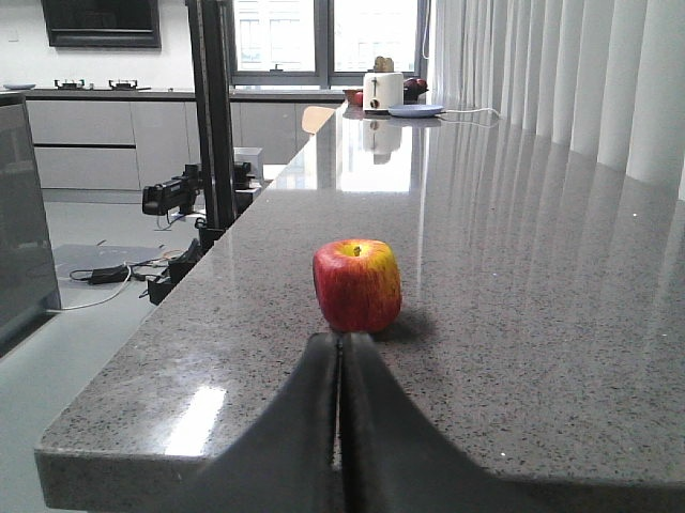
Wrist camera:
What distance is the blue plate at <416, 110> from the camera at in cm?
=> 213.3 cm.
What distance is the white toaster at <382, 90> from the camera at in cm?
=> 225.1 cm.
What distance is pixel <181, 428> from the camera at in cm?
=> 29.8 cm.
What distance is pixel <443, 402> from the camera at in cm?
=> 32.1 cm.
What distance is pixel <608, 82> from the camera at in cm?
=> 110.2 cm.
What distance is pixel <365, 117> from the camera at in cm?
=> 215.4 cm.
